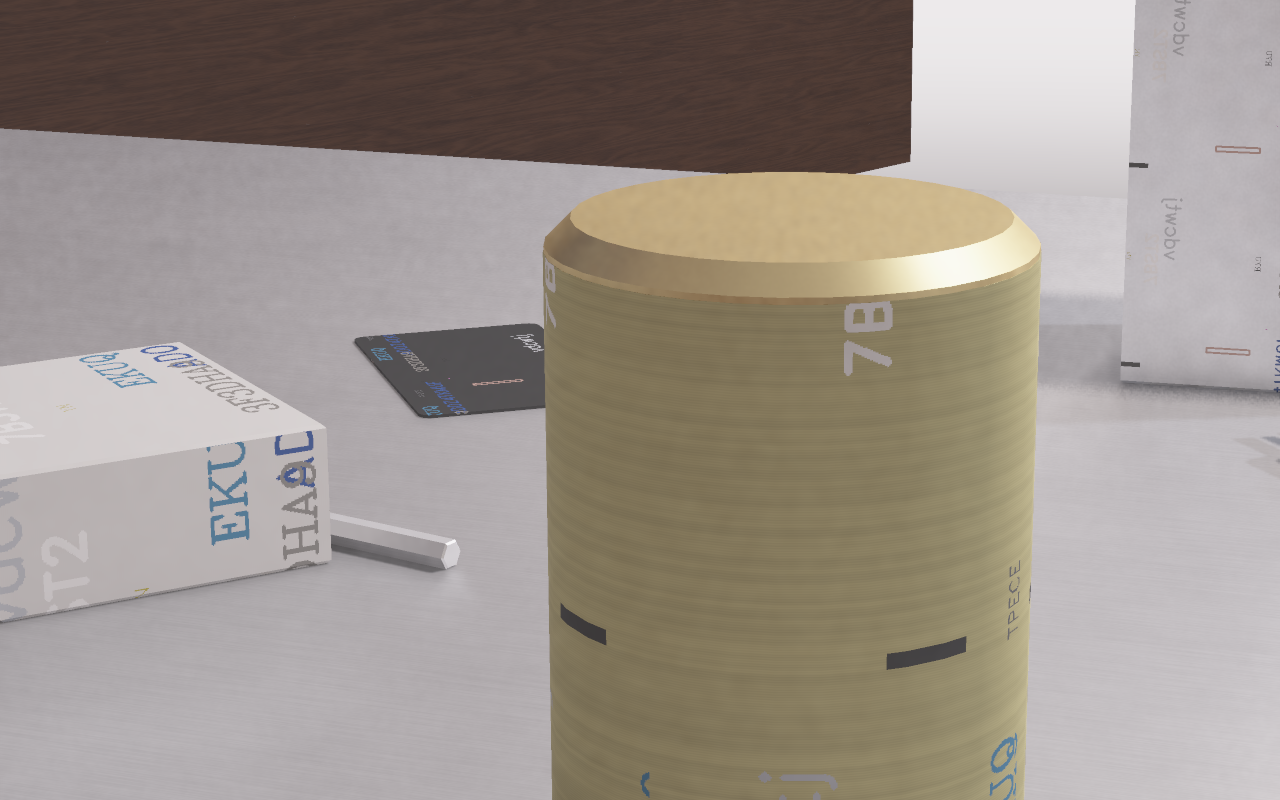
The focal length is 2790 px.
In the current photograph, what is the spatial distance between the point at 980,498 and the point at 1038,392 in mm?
337

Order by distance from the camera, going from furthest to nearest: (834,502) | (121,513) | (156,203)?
1. (156,203)
2. (121,513)
3. (834,502)

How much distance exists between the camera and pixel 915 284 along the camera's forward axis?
1.262 feet

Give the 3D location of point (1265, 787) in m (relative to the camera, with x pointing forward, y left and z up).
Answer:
(0.483, -0.108, -0.067)

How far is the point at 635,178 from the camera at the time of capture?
101.7 centimetres

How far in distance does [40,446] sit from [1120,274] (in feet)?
1.30

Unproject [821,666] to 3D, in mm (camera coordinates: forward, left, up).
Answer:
(395, -26, -38)

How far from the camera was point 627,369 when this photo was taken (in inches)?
15.47

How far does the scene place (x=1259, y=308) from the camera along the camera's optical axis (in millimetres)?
724

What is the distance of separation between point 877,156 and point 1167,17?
529.2 centimetres

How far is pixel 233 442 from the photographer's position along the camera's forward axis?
1.915 feet

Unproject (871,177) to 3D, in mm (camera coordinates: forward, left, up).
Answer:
(442, -37, 35)

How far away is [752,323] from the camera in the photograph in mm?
382

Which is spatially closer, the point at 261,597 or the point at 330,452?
the point at 261,597

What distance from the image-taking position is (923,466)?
39.1 centimetres

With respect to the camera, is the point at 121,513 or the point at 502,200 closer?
the point at 121,513

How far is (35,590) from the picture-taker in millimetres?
569

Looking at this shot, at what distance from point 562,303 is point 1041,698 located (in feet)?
0.54

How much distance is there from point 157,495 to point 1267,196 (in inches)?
11.97

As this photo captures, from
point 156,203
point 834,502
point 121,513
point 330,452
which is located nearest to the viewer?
point 834,502

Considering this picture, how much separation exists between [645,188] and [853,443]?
68 mm

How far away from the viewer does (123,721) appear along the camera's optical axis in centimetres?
51.6
